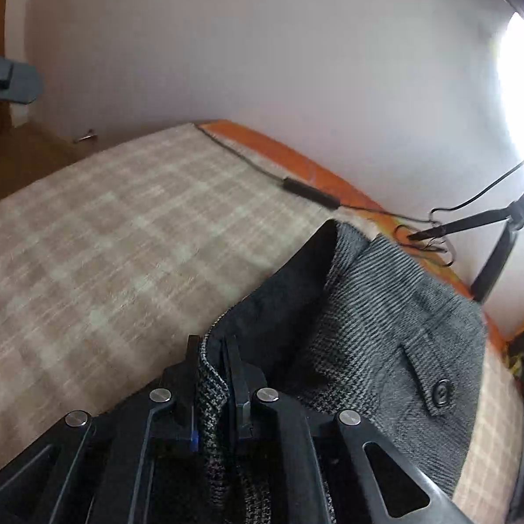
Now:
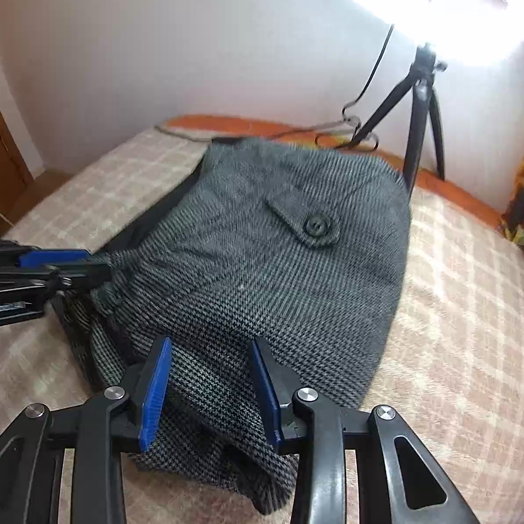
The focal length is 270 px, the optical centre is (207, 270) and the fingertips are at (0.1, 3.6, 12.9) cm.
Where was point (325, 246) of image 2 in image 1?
[442, 415]
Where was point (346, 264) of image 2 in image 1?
[447, 433]
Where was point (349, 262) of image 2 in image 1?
[449, 432]
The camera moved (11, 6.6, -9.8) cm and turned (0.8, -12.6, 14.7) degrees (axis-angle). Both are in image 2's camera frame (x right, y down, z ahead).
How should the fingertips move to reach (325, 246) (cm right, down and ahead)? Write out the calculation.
In image 1: (442, 415)
Lens distortion: too large to triangulate
Estimated depth: about 16.1 cm
Right of the camera: about 7.6 cm
Down from the camera: about -1.6 cm
From the fingertips = (right, down, depth) - fingertips = (7.6, -1.6, 16.1) - (0.1, 3.6, 12.9) = (7.5, -5.2, 3.2) cm
Is that point where the fingertips would close? no
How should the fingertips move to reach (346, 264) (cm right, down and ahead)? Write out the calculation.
In image 1: (447, 433)
Lens distortion: too large to triangulate
Estimated depth: about 15.3 cm
Right of the camera: about 8.7 cm
Down from the camera: about -0.4 cm
From the fingertips = (right, down, depth) - fingertips = (8.7, -0.4, 15.3) - (0.1, 3.6, 12.9) = (8.6, -4.0, 2.4) cm
Is that point where the fingertips would close? no
